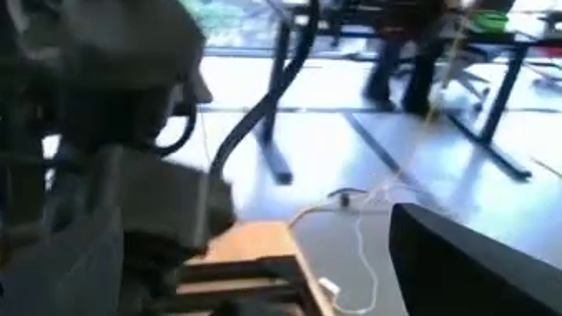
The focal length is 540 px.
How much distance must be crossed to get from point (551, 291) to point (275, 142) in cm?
287.2

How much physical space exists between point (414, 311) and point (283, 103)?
10.793 feet

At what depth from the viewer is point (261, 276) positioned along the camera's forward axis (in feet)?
2.631

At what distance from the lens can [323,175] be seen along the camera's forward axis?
273.6 cm

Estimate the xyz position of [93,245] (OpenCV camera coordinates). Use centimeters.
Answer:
(-3.0, 1.4, 8.3)

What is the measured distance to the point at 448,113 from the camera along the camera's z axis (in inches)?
141.71

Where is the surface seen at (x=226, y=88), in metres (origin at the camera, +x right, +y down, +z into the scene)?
(-0.350, -0.438, 3.386)

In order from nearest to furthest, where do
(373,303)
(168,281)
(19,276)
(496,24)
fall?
(19,276) → (168,281) → (373,303) → (496,24)

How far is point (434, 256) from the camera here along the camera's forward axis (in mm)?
93

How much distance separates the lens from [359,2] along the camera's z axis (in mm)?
2245

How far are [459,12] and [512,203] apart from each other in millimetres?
968

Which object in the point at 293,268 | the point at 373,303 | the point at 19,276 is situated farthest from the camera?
the point at 373,303

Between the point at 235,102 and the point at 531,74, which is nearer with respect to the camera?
the point at 235,102

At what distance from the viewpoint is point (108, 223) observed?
0.308 ft

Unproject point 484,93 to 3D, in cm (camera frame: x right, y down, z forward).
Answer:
(128.7, -41.5, 361.1)

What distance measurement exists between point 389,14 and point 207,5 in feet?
5.270

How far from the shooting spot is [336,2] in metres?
2.280

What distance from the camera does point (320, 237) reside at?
2318mm

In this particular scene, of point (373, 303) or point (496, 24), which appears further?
point (496, 24)

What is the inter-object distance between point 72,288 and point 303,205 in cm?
241.9

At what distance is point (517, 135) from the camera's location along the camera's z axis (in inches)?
137.20

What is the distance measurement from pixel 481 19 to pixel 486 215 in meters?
0.924

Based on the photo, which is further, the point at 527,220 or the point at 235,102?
the point at 235,102
